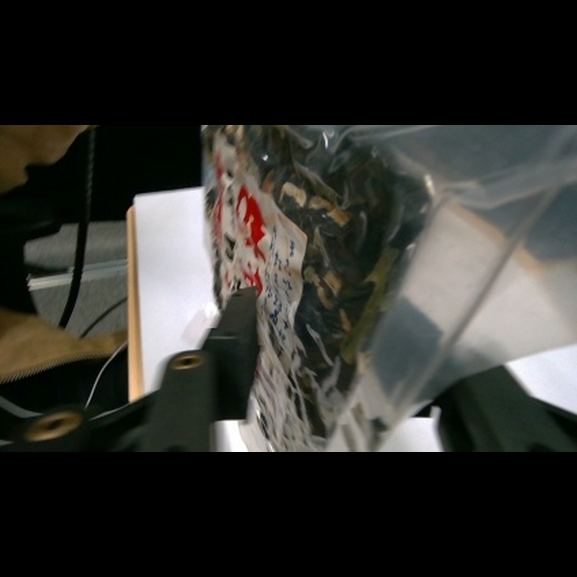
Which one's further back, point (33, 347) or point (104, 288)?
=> point (104, 288)
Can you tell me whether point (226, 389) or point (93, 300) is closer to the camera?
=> point (226, 389)
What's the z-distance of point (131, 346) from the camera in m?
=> 0.299 metres
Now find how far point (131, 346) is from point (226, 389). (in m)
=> 0.277 metres
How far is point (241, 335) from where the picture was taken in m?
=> 0.070 metres
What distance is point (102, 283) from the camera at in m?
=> 1.207 metres
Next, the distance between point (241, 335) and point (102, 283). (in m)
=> 1.362 metres
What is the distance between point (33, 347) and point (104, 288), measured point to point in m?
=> 0.999 metres
